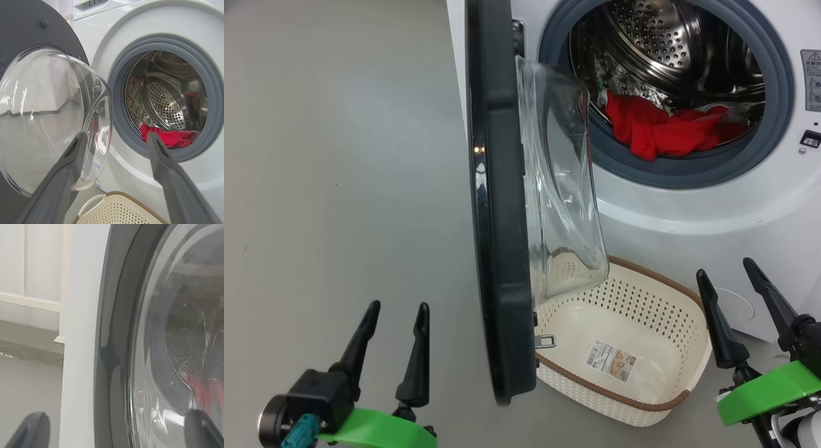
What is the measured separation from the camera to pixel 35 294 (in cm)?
140.4

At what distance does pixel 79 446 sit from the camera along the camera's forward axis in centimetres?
61.7

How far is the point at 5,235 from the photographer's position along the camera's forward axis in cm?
133.3

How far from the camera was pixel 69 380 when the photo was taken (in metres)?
0.582

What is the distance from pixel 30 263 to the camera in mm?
1356
